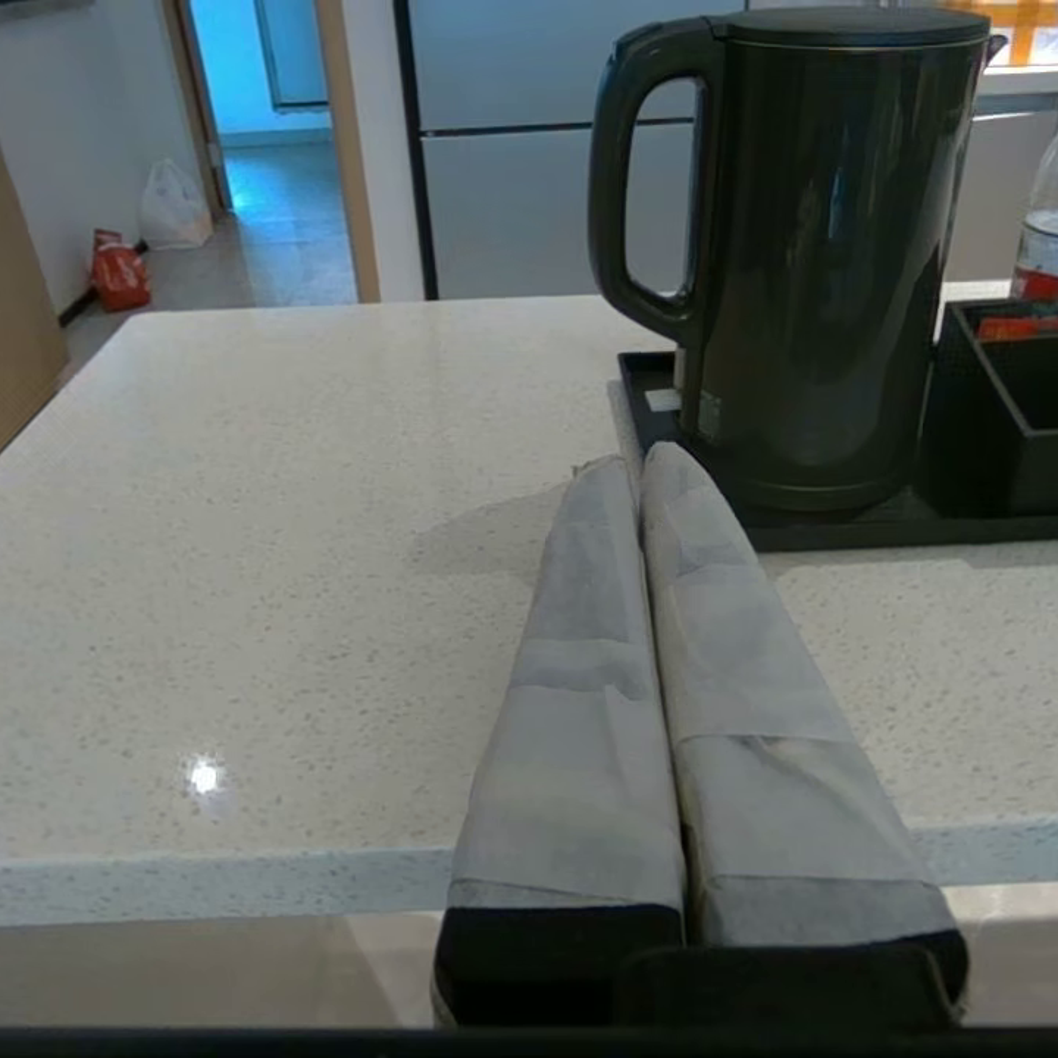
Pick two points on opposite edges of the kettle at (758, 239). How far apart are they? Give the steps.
Real size ≈ 18.7 cm
Opposite edges: (589, 208), (943, 274)
Size in pixels = √((943 - 589)² + (274 - 208)²) = 360 px
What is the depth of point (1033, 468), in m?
0.510
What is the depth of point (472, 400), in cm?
70.3
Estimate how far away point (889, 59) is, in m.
0.428
